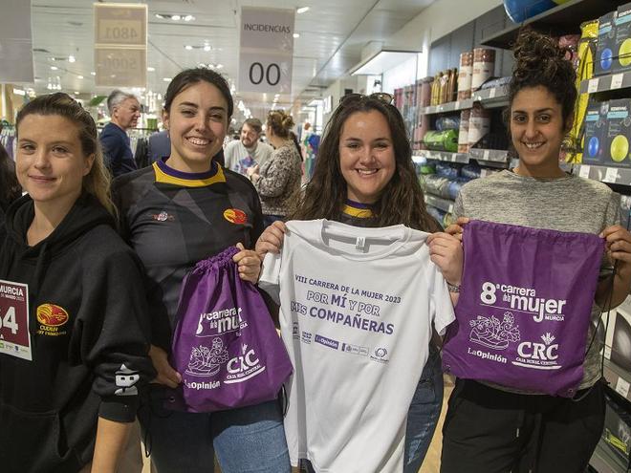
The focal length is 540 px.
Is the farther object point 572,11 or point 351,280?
point 572,11

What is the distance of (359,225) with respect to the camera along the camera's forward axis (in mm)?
1650

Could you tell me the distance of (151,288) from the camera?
4.96 ft

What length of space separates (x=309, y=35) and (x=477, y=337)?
8.56 meters

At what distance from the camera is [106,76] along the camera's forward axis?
479cm

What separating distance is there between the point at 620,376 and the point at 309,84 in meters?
15.8

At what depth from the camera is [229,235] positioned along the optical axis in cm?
160

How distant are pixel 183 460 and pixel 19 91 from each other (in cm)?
1225

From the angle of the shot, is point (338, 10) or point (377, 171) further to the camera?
point (338, 10)

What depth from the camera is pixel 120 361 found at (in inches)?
51.5

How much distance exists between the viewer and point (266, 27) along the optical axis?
14.7 feet

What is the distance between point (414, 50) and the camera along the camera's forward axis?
759 centimetres

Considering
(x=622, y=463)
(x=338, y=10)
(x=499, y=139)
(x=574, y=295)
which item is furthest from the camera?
(x=338, y=10)

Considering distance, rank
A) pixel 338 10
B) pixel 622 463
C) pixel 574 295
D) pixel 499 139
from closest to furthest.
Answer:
pixel 574 295 → pixel 622 463 → pixel 499 139 → pixel 338 10

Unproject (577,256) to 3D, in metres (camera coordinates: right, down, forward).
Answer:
(0.73, 0.06, 1.47)

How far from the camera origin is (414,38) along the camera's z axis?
7.79 m

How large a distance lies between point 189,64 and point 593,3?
12.8 m

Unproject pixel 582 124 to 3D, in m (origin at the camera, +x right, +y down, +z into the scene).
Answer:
(1.34, -0.56, 2.65)

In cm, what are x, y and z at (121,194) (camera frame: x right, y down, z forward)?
(-58, -13, 161)

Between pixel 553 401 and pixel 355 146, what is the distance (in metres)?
0.94

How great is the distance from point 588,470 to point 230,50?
1033 cm

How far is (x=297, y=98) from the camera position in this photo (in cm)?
2321

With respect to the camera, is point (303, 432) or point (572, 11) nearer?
point (303, 432)
